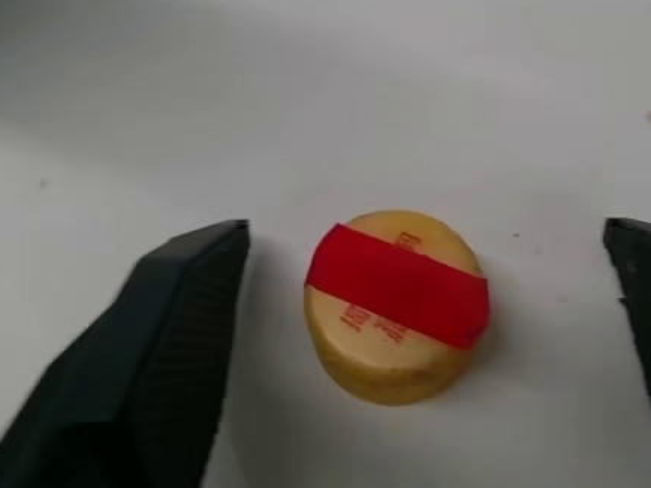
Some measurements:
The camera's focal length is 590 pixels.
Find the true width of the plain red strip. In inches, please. 0.4 inches
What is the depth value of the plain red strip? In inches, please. 3.7 inches
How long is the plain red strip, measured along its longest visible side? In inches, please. 1.2 inches
